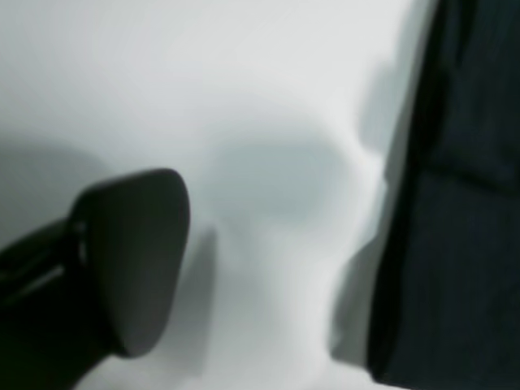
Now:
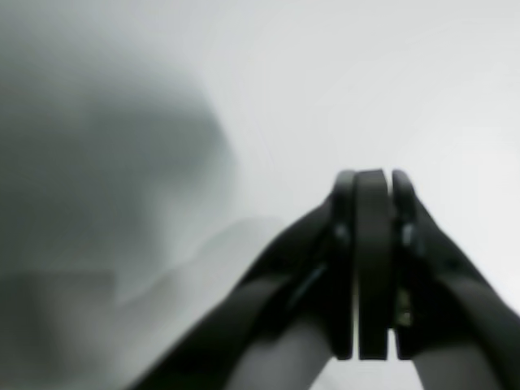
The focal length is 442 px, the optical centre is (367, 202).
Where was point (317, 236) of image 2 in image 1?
on the gripper
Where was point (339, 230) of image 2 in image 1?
on the gripper
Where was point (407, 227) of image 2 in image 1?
on the gripper
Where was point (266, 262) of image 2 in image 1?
on the gripper
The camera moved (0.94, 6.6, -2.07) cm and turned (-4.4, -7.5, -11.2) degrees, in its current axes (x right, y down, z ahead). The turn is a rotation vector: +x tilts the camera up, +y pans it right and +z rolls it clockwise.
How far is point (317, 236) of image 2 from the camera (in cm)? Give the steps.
Same point in image 1: it moves with the camera, so can't triangulate
Depth by eye ≈ 9.3 cm
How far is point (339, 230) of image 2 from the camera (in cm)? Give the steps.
Same point in image 1: it moves with the camera, so can't triangulate
Depth by eye ≈ 9.6 cm
